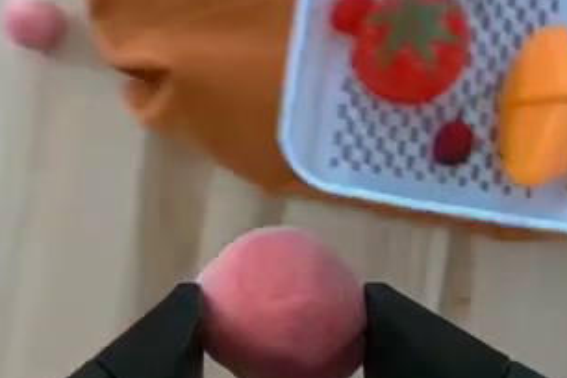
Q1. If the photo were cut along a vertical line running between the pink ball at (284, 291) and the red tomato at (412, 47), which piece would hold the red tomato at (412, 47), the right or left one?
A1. right

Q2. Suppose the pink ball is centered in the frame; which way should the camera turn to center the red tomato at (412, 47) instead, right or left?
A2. right

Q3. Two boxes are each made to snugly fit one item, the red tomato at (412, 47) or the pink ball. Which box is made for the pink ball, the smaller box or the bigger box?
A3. the smaller box

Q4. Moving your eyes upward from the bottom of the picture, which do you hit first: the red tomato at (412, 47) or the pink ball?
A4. the pink ball

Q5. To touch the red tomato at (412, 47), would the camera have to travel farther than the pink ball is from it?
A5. yes

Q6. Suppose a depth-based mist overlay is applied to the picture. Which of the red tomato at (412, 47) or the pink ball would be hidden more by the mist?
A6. the red tomato

